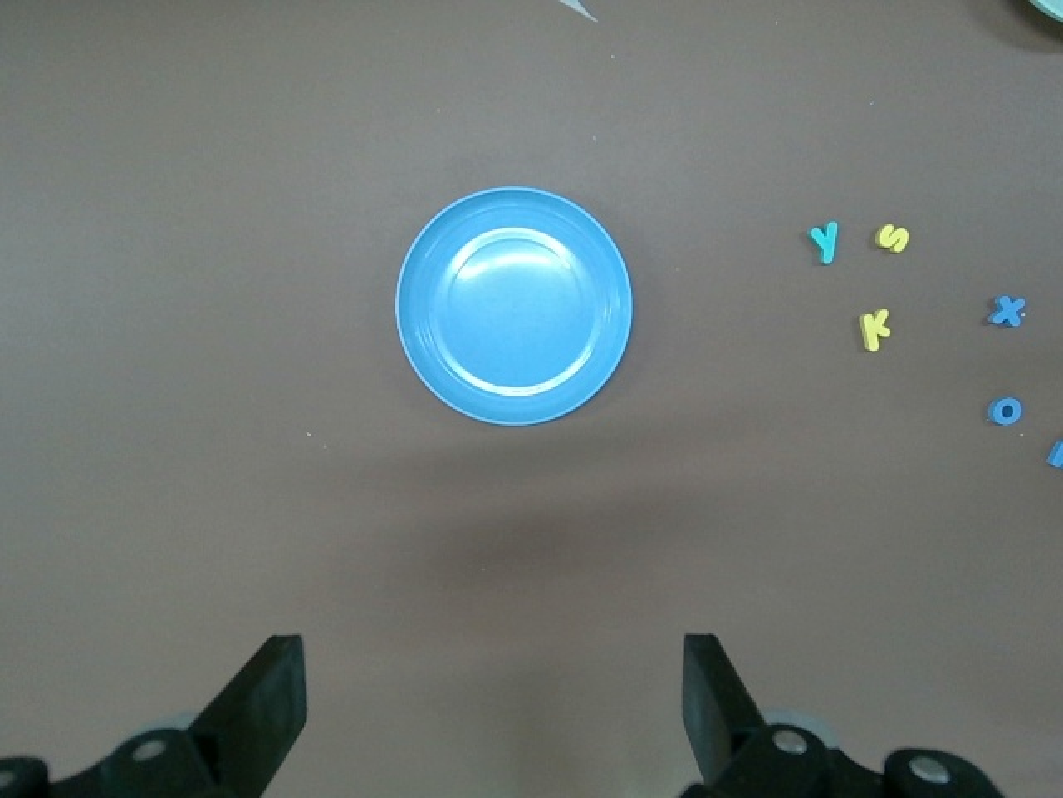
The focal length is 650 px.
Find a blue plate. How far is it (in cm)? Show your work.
Position in the image: (515, 286)
Edges: (402, 268), (625, 343)
Apparent size = √((625 - 402)² + (343 - 268)²) = 235 px
Physical size ≈ 19.7 cm
Depth = focal length × physical size / apparent size = 650 × 19.7 / 235 = 54.5 cm
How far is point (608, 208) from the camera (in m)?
0.544
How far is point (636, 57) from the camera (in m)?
0.524
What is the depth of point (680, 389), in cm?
56.9
